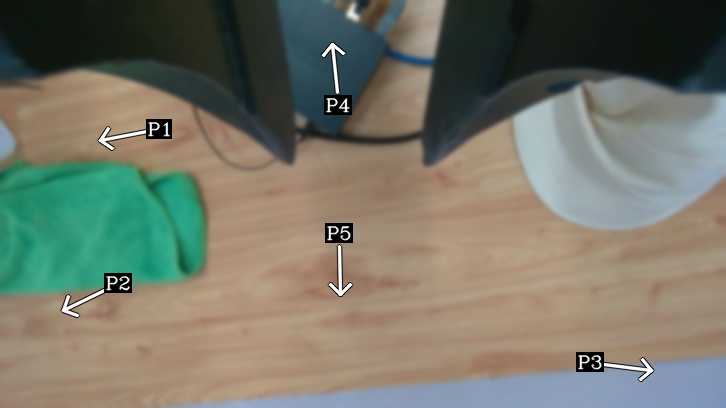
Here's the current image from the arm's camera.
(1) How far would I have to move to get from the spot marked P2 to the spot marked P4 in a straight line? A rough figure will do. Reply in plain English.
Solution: Somewhere around 49 cm.
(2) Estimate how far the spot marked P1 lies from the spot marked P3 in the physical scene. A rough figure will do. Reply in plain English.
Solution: Somewhere around 66 cm.
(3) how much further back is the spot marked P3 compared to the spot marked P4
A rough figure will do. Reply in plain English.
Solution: It's 6 cm deeper.
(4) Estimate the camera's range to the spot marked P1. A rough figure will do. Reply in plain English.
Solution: Roughly 42 cm.
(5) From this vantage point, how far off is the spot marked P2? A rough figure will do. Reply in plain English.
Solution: 48 cm or so.
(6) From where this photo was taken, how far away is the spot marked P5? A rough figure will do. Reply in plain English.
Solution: Looks like 43 cm.
